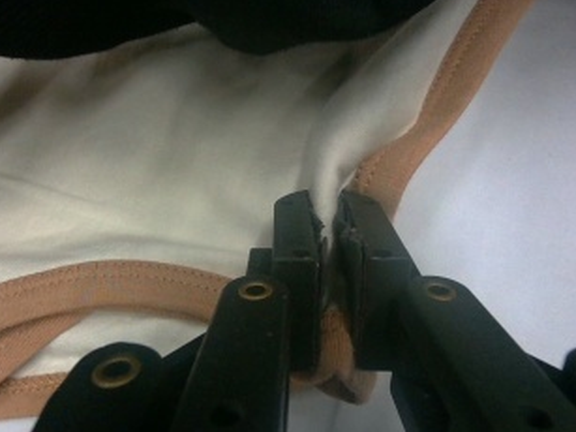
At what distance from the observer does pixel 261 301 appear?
0.229ft

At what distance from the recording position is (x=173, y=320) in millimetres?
110

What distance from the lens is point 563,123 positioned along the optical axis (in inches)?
4.66

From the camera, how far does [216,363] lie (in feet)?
0.186

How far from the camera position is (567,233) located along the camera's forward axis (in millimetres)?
108

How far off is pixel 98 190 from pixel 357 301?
0.306ft

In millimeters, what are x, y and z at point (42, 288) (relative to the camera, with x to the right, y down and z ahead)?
(-65, 19, 106)

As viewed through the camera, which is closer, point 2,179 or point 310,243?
point 310,243

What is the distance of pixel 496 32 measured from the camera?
11.3cm

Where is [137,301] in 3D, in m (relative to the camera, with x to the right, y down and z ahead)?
(-0.040, 0.023, 0.107)

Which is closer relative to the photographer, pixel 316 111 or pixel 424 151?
pixel 424 151

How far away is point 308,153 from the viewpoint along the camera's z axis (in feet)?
0.409

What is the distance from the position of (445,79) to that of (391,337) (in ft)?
0.238

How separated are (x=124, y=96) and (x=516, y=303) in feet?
0.462

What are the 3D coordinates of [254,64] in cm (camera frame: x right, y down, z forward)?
(-1.2, -5.6, 14.9)

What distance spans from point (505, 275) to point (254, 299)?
74 mm

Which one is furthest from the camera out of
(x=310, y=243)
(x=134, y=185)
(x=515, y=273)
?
(x=134, y=185)

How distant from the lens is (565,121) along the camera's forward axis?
4.67 inches

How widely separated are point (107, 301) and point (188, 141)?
0.058 m

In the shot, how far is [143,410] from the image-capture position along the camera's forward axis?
5.1 cm

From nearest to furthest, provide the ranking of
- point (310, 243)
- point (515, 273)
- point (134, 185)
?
point (310, 243) < point (515, 273) < point (134, 185)

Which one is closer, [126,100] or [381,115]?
[381,115]

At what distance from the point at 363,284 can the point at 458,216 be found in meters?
0.054
